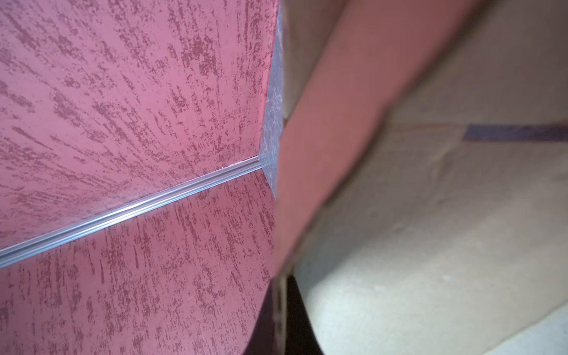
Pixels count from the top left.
range to pixel (x=163, y=65) (centimeters): 29.9
farther one between pixel (x=58, y=229) and pixel (x=161, y=157): pixel (x=58, y=229)
farther from viewpoint pixel (x=216, y=152) vs pixel (x=46, y=44): pixel (x=216, y=152)
pixel (x=73, y=315) depth from viewpoint (centimeters): 52.3
measured depth of pixel (x=46, y=262) (centimeters): 55.2
